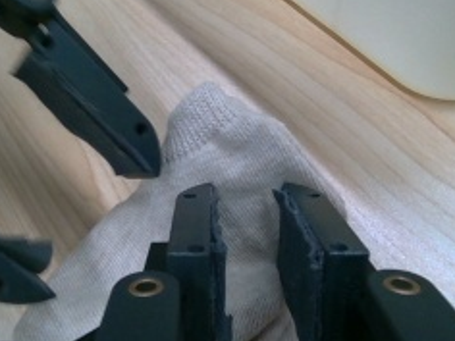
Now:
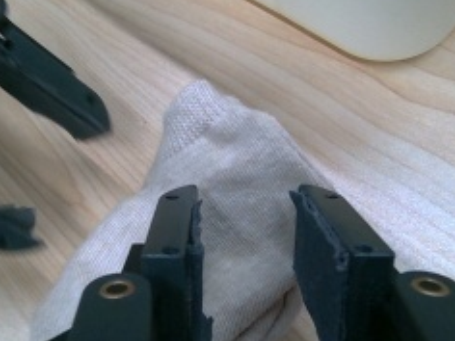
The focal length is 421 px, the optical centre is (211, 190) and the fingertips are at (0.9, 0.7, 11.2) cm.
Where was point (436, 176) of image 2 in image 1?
out of view
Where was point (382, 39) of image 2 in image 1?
[440, 76]
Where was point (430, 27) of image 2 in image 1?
out of view
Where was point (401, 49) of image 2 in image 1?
out of view
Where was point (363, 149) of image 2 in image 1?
[404, 188]
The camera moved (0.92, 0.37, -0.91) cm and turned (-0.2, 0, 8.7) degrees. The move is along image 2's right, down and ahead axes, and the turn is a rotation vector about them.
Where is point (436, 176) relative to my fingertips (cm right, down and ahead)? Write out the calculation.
Match in image 1: out of view, so can't triangulate
Depth ≈ 13.5 cm
Right of the camera = (x − centre x) × depth ÷ focal length = (436 − 211) × 13.5 ÷ 421 = 7.2 cm
Down from the camera = (y − centre y) × depth ÷ focal length = (176 − 190) × 13.5 ÷ 421 = -0.4 cm
From the fingertips = (right, down, depth) − fingertips = (7.2, -0.4, 13.5) − (0.9, 0.7, 11.2) = (6.3, -1.1, 2.3) cm
Would the fingertips close on that exact spot? no
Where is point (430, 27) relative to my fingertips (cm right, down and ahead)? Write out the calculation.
Match in image 1: out of view, so can't triangulate
Depth ≈ 13.6 cm
Right of the camera = (x − centre x) × depth ÷ focal length = (430 − 211) × 13.6 ÷ 421 = 7.1 cm
Down from the camera = (y − centre y) × depth ÷ focal length = (27 − 190) × 13.6 ÷ 421 = -5.3 cm
From the fingertips = (right, down, depth) − fingertips = (7.1, -5.3, 13.6) − (0.9, 0.7, 11.2) = (6.2, -6.0, 2.4) cm
Would the fingertips close on that exact spot? no
